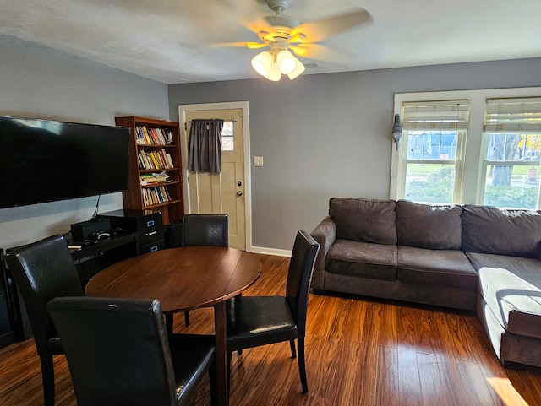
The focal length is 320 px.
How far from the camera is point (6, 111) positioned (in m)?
2.62

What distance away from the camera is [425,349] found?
2316mm

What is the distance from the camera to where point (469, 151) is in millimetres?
3445

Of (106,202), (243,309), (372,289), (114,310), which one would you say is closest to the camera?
(114,310)

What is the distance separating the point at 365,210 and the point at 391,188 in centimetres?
58

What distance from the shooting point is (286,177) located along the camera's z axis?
13.7 feet

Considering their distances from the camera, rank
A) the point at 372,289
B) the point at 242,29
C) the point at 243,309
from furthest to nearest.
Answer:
the point at 372,289 > the point at 242,29 > the point at 243,309

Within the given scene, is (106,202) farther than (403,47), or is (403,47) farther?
(106,202)

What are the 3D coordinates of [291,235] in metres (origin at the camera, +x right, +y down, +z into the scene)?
(0.27, 0.42, 4.27)

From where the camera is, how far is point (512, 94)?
325 cm

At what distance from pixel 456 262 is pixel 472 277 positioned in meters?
0.20

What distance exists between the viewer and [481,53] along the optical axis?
3020 millimetres

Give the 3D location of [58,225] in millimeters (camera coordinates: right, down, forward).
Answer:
(-2023, 218, 3082)

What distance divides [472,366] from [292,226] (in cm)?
249

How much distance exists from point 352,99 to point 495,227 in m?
1.99

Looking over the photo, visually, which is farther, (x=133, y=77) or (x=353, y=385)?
(x=133, y=77)

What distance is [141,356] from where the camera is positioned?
1.19m

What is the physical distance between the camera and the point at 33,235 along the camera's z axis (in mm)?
2859

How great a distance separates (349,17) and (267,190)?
2.43 meters

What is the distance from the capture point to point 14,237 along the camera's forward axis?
271 cm

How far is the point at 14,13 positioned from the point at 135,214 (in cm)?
191

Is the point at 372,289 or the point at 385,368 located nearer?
the point at 385,368

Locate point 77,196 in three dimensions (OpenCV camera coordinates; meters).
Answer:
(-1.76, -0.06, 2.93)
